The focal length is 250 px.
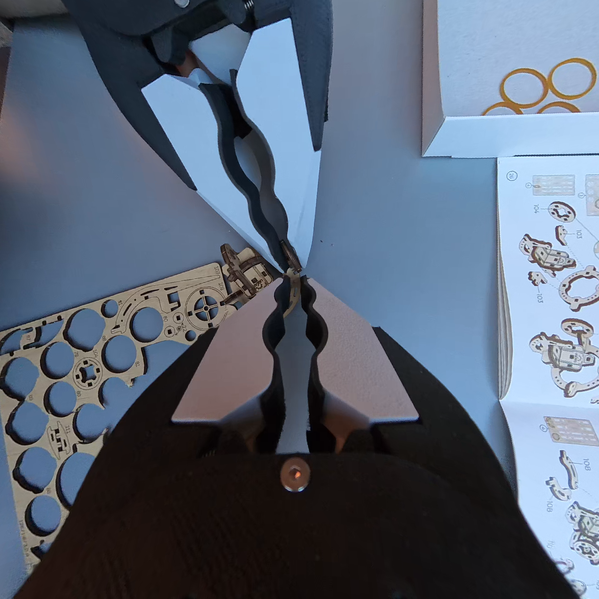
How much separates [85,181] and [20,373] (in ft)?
0.491

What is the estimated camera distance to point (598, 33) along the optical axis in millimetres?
163

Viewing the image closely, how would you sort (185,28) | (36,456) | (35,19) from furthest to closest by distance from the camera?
(35,19)
(36,456)
(185,28)

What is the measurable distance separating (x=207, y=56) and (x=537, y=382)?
0.234 meters

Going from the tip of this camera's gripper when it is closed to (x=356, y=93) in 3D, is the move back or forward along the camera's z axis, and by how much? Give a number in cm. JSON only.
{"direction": "forward", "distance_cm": 2.3}

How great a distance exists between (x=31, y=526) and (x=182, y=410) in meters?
0.225

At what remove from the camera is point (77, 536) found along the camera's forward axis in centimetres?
4.5

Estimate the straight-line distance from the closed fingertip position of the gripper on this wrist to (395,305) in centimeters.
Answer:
6.7

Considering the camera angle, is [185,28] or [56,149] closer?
[185,28]

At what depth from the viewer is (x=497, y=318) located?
0.157 metres

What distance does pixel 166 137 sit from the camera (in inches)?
4.35

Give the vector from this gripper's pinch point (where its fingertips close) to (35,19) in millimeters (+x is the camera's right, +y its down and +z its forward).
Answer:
(-215, -217, 53)

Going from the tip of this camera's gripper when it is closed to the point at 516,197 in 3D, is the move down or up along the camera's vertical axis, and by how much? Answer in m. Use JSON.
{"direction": "up", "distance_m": 0.051}

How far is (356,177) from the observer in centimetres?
17.2

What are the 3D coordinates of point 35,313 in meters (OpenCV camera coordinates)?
(-0.195, 0.010, 0.186)

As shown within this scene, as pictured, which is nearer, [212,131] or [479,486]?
[479,486]

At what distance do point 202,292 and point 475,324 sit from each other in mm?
180

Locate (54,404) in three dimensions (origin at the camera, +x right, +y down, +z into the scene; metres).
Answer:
(-0.175, 0.075, 0.180)

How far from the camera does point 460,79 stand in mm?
170

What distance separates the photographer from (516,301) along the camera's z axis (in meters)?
0.148

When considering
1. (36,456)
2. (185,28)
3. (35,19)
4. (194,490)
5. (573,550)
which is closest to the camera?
(194,490)

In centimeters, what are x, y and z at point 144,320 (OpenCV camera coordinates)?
(-11.0, 1.5, 17.8)

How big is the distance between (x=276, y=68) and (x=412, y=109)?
0.124 metres

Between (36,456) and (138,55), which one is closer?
(138,55)

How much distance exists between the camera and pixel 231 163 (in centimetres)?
12.0

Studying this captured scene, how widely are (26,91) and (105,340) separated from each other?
21.4 cm

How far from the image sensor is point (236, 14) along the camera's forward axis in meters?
0.085
